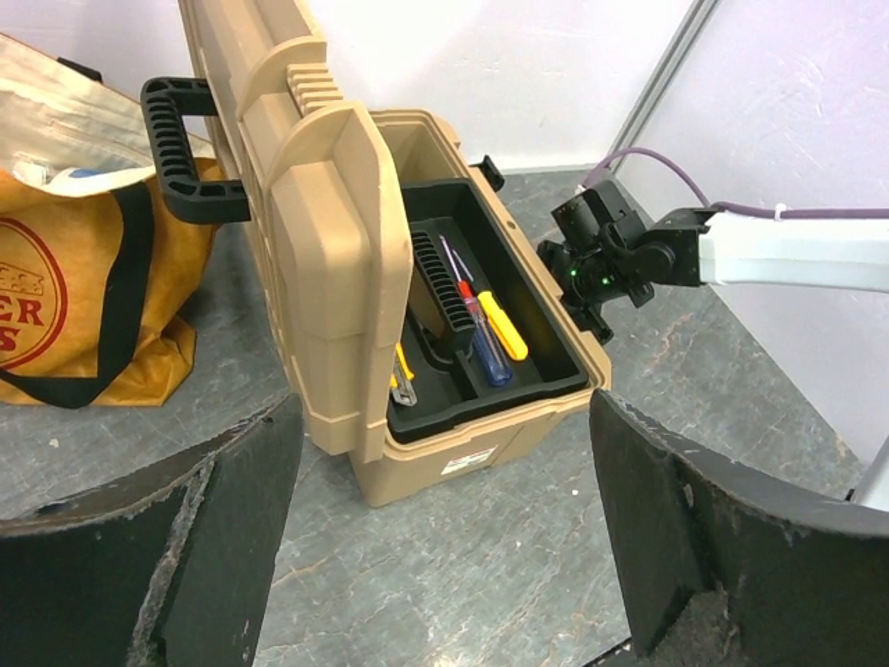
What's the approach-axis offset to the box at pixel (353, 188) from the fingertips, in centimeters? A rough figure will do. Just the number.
11
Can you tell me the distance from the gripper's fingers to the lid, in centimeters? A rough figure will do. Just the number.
14
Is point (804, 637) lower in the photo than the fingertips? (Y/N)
Y.
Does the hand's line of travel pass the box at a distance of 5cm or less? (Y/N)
Y.
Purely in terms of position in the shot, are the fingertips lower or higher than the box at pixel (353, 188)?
Lower.
